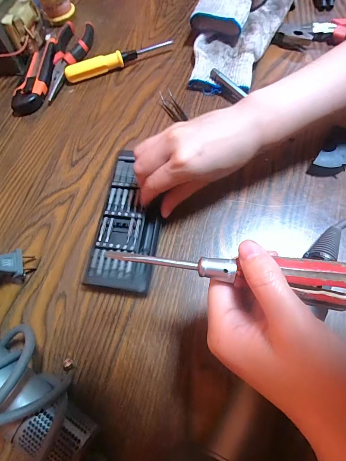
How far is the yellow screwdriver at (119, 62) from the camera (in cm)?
37.5
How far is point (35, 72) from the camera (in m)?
0.36
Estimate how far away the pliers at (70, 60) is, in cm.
38.6
